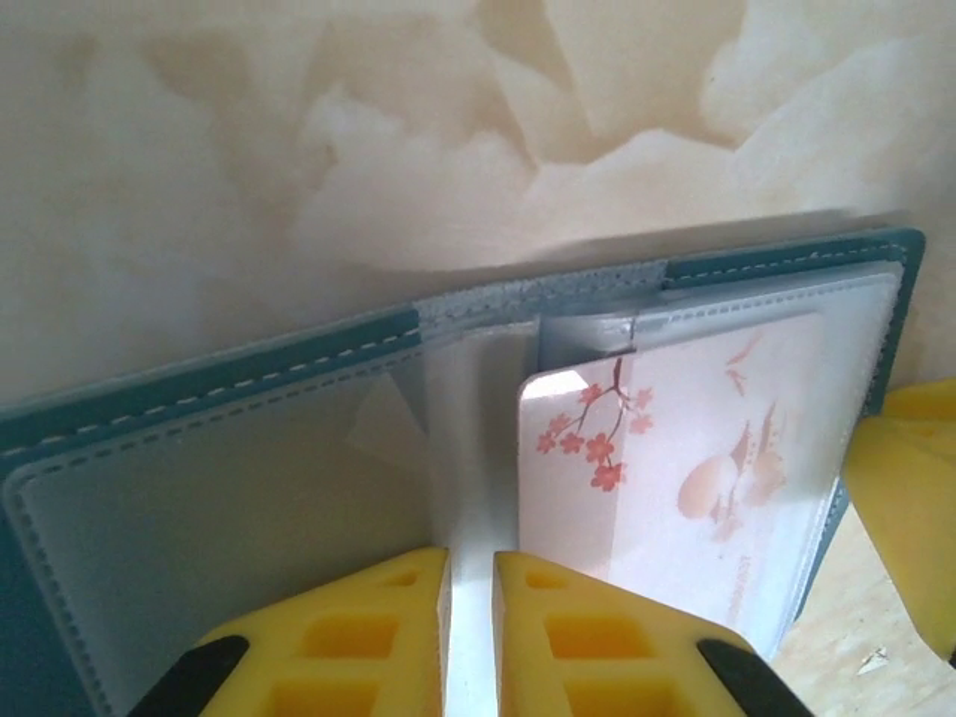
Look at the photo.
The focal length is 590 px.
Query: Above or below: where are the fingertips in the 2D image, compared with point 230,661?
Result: Above.
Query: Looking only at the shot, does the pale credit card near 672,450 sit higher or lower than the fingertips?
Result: Higher.
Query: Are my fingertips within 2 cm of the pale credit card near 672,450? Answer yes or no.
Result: No.
